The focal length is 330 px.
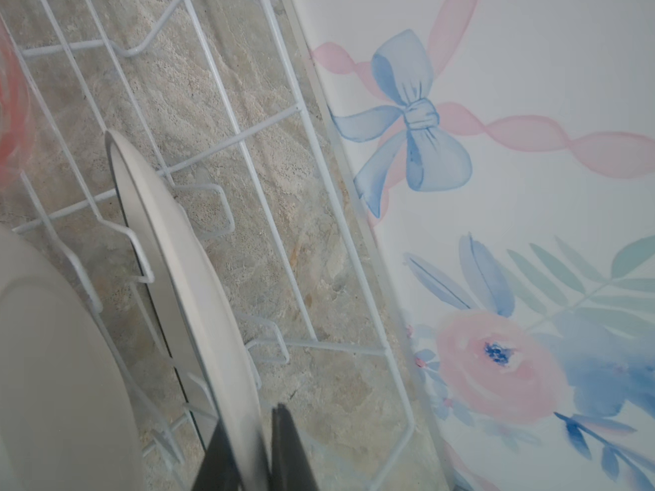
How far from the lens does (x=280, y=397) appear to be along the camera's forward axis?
297mm

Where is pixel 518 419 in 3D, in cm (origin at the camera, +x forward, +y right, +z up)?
(43.6, 20.6, -18.2)

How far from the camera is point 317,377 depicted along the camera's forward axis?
330 mm

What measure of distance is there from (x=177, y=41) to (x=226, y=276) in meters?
0.177

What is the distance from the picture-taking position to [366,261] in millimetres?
392

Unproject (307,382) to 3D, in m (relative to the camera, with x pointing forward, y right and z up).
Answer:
(0.321, -0.022, -0.121)

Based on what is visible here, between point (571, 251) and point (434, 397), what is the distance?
26.3 centimetres

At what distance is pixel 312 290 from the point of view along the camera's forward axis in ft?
1.085

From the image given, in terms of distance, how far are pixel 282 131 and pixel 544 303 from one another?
11.15 inches

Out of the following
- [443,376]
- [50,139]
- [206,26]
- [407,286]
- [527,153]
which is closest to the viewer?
[50,139]

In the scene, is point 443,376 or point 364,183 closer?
point 364,183

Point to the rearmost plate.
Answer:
[184, 260]

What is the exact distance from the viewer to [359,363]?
0.376m

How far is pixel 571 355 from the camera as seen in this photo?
36.8 centimetres

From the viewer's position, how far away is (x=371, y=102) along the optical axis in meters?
0.357

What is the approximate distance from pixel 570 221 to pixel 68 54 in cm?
38.8

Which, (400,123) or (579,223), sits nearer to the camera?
(579,223)

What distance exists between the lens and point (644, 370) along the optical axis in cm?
34.0
